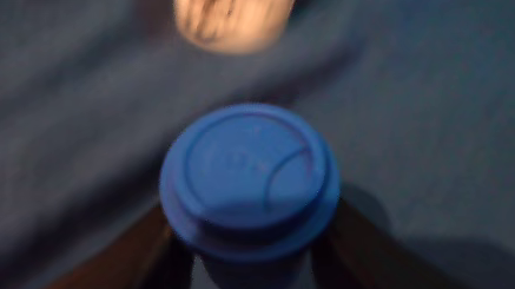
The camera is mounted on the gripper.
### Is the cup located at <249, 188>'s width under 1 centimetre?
Nope.

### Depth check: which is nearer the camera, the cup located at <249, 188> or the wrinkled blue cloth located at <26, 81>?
The cup.

